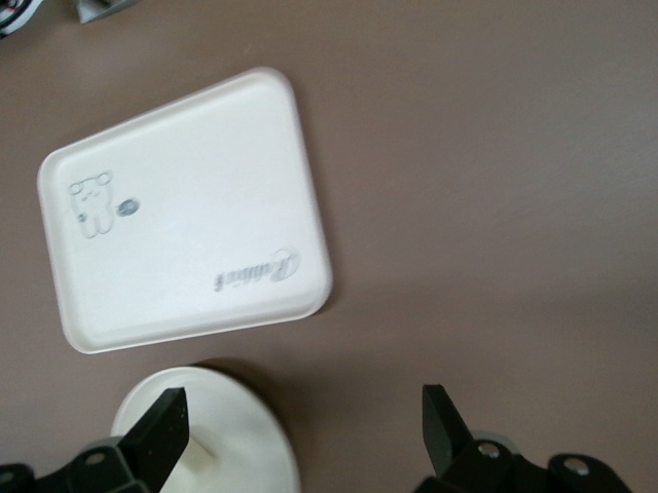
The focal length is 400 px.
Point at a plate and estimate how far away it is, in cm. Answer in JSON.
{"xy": [242, 431], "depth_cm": 35.4}
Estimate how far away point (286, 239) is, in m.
0.34
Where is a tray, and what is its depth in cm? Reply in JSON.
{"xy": [185, 210], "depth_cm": 37.4}
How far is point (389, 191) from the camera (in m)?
0.32
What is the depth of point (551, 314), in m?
0.29
